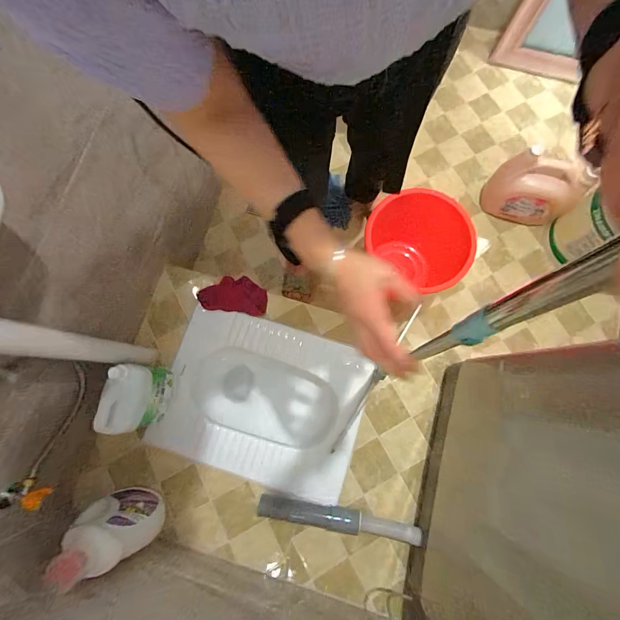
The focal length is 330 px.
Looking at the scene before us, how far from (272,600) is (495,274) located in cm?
115.3

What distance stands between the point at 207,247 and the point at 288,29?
3.221 ft

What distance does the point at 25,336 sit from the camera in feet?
1.882

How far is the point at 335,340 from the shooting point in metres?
0.929

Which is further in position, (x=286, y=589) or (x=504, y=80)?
(x=504, y=80)

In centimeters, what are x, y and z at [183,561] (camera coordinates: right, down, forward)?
(-29.8, 59.4, 77.1)

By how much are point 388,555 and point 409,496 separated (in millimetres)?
147

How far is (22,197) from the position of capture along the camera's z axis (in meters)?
0.500

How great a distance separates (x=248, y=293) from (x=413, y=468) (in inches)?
25.43

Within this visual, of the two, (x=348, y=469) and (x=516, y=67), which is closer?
(x=348, y=469)

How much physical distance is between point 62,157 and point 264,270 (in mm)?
651

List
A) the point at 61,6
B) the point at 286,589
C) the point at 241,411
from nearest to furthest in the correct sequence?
the point at 61,6 < the point at 286,589 < the point at 241,411

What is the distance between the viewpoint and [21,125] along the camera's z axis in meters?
0.489

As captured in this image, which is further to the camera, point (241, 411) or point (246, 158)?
point (241, 411)

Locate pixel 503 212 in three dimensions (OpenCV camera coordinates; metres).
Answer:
(0.664, -0.333, 1.121)

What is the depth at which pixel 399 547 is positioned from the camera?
804mm

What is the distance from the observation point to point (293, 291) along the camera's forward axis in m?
1.079

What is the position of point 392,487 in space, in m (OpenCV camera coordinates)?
(0.210, 0.450, 0.832)

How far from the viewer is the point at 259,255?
115.0 cm

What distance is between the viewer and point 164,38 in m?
0.217

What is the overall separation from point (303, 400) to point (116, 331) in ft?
1.680

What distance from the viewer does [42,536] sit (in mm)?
666

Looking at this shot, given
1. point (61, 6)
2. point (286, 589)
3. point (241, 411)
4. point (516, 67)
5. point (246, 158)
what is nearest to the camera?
point (61, 6)
